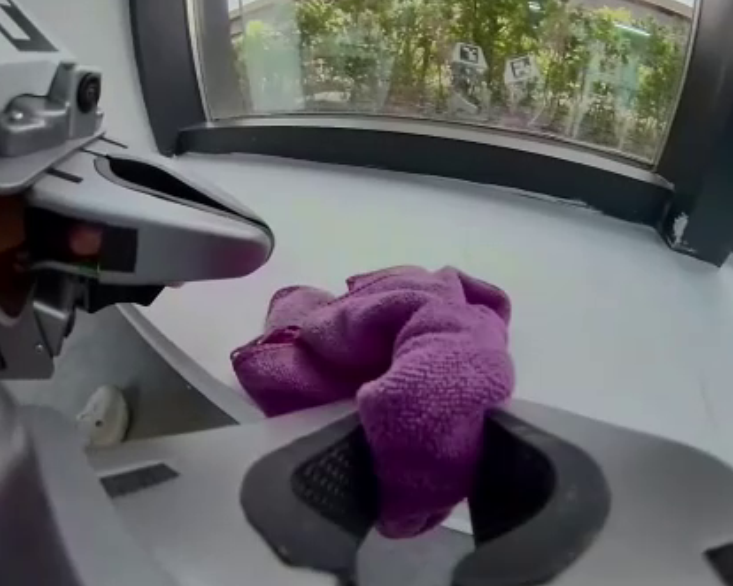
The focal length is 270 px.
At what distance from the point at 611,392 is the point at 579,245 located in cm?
13.9

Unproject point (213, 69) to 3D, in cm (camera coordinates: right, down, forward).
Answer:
(-37.5, -47.2, 46.6)

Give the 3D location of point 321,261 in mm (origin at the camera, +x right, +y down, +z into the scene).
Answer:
(-38, -26, 224)

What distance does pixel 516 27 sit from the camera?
0.633ft

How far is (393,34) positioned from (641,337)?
0.451 meters

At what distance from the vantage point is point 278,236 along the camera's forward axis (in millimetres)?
256

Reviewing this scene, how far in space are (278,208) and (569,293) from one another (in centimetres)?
29.6

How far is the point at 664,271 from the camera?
14.7cm

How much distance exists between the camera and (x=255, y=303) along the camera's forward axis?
205 millimetres

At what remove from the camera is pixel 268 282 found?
0.217 metres

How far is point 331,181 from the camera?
0.321 m

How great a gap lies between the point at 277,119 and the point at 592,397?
1.754 ft

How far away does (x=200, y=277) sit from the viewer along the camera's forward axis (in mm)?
113

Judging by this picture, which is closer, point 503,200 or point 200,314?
point 200,314

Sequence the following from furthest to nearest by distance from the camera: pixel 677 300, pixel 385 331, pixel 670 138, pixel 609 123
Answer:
pixel 609 123
pixel 670 138
pixel 677 300
pixel 385 331

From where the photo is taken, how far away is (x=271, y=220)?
27.8cm

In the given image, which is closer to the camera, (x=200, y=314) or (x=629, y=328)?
(x=629, y=328)
